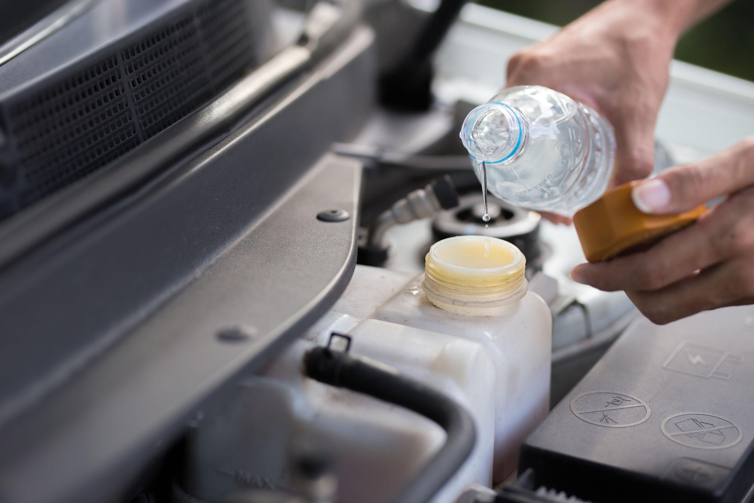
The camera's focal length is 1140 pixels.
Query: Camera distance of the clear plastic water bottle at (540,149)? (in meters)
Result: 0.662m
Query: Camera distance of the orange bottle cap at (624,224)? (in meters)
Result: 0.561m
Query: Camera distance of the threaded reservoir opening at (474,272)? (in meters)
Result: 0.565m
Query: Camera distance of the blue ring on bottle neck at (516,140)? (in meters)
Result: 0.591m
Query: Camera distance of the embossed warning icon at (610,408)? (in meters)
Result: 0.562m
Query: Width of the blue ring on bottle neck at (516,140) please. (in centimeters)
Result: 2.9cm
